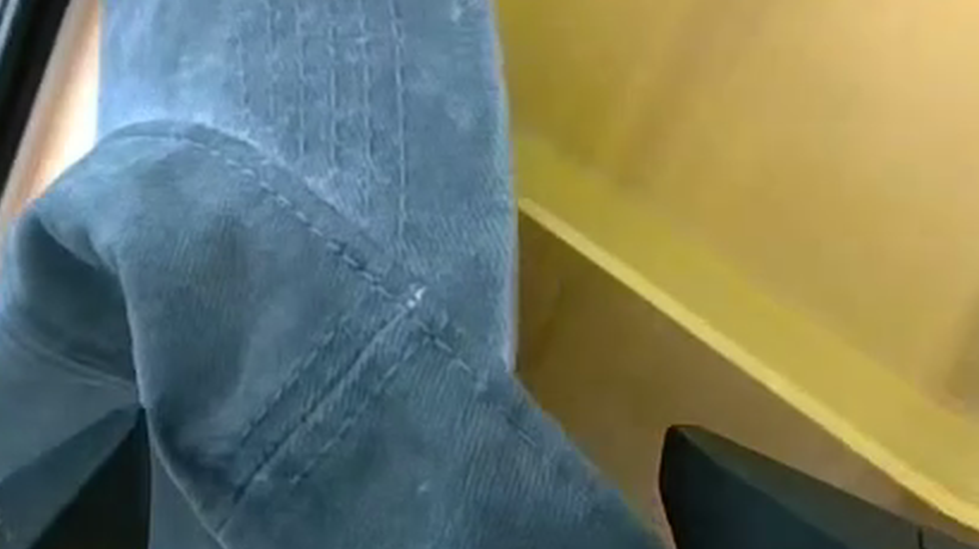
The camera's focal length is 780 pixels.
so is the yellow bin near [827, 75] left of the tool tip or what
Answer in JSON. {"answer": false}
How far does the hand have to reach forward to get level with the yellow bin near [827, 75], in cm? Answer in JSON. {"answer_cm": 6.1}
